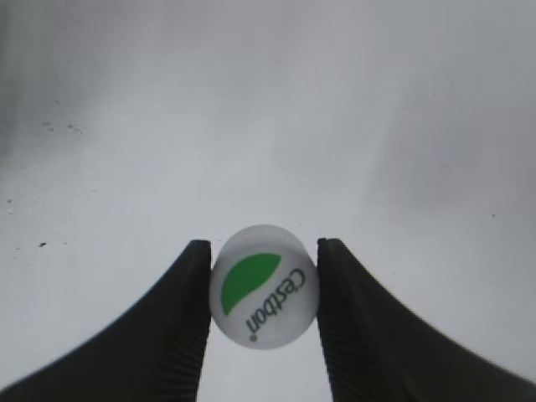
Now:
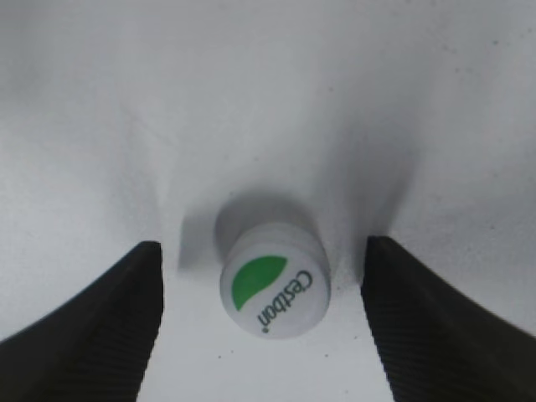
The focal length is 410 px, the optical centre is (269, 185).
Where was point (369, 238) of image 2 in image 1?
moved
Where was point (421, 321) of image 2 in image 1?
on the gripper
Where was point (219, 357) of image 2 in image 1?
hidden
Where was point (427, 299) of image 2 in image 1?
on the gripper
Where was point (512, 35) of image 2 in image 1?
[430, 87]
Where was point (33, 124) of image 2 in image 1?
[153, 152]
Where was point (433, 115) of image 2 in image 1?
[391, 134]
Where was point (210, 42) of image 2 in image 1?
[260, 99]
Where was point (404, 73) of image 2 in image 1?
[371, 111]
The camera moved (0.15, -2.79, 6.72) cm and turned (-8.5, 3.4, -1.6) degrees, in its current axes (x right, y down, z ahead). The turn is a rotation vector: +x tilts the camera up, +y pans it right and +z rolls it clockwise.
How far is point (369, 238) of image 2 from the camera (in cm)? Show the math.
In image 1: it moved, so can't triangulate
Depth ≈ 11.3 cm
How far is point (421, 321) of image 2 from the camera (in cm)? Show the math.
In image 1: it moves with the camera, so can't triangulate
Depth ≈ 8.4 cm
